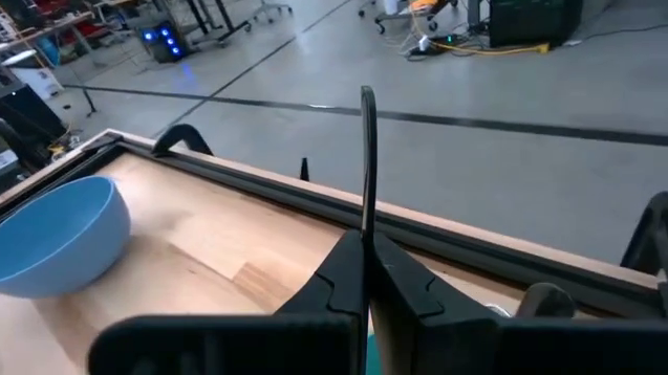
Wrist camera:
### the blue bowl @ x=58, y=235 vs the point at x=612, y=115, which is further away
the point at x=612, y=115

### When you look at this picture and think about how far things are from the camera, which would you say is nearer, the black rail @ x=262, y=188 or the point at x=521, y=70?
the black rail @ x=262, y=188

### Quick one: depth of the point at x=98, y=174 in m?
0.58 metres

